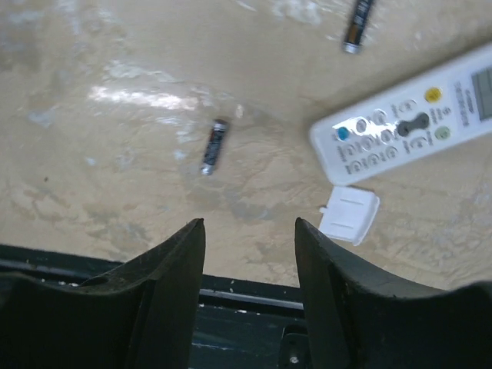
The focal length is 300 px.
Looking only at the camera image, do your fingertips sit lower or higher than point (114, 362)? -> In the camera image, the fingertips appear higher than point (114, 362).
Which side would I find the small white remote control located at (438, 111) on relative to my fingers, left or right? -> With respect to the fingers, the small white remote control located at (438, 111) is located on the right.
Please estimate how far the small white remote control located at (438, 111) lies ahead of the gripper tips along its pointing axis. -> Along where the gripper points, the separation between its tips and the small white remote control located at (438, 111) is 6.4 cm.
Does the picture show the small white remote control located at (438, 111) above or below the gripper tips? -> The small white remote control located at (438, 111) appears above the gripper tips in the picture.
